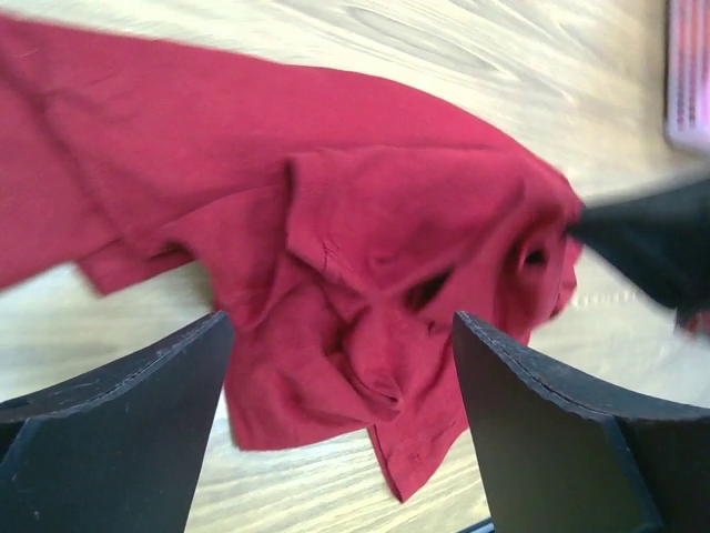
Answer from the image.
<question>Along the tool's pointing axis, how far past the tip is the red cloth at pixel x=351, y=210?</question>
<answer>9.9 centimetres</answer>
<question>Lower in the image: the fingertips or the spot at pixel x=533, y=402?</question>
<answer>the spot at pixel x=533, y=402</answer>
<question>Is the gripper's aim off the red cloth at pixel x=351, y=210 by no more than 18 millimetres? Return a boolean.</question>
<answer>false</answer>
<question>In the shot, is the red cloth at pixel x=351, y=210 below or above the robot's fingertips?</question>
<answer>above</answer>
